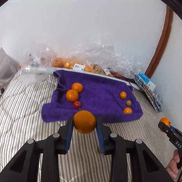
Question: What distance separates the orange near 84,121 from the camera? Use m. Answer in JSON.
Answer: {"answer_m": 0.100}

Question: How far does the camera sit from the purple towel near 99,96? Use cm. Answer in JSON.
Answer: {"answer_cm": 33.6}

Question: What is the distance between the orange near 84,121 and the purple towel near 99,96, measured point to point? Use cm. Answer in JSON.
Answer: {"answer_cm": 24.0}

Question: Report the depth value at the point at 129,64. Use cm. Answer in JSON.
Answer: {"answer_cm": 51.8}

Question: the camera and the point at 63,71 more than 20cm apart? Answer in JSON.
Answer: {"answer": true}

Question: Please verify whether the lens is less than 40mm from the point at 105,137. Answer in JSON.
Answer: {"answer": false}

